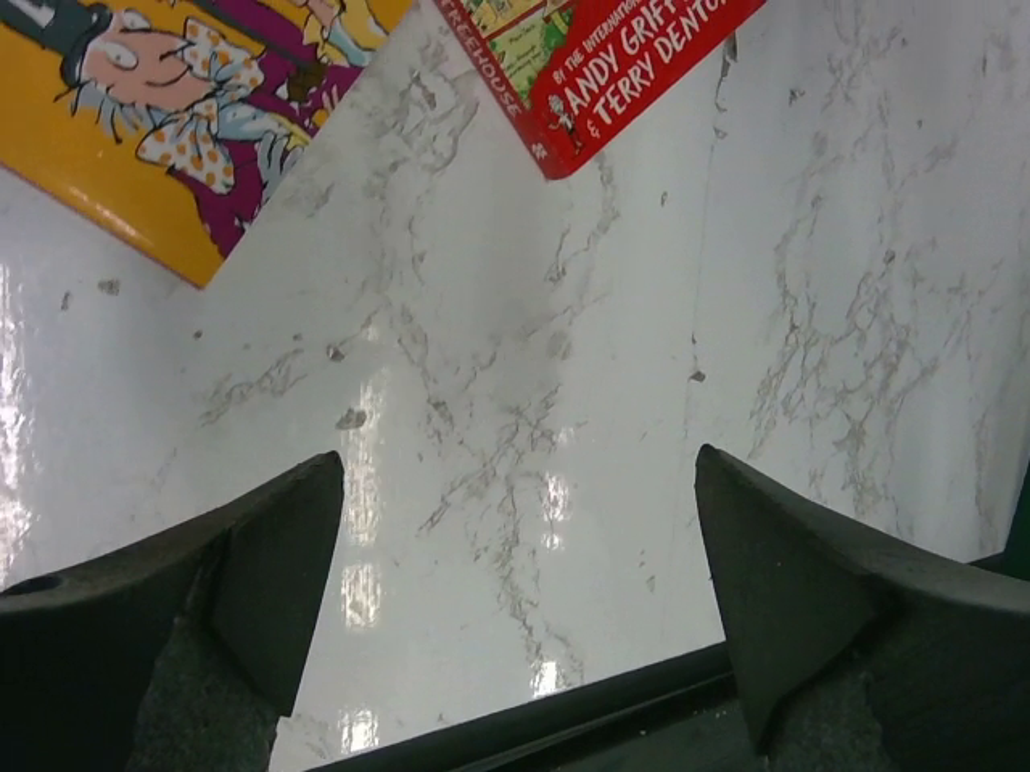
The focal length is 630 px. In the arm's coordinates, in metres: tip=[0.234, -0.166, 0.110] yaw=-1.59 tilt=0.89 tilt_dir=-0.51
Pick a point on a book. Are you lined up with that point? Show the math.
Book: at (163, 116)
Going straight down, the gripper lands at: (382, 410)
Offset right in the image ~ -0.068 m
Offset up in the image ~ 0.092 m
Image right, in the arm's axes = (cos(yaw), sin(yaw)) = (cos(-1.59), sin(-1.59)) = (-0.019, -1.000)
Image up, in the arm's axes = (-sin(yaw), cos(yaw)) = (1.000, -0.019)
Move = offset right * image right + offset up * image up = -0.068 * (-0.019, -1.000) + 0.092 * (1.000, -0.019) = (0.093, 0.066) m
Goal = tip + move = (0.234, -0.166) + (0.093, 0.066) = (0.327, -0.100) m
Distance to move = sqrt(0.093**2 + 0.066**2) = 0.114 m
Lined up (within 0.02 m)? 0.114 >= 0.02, so no
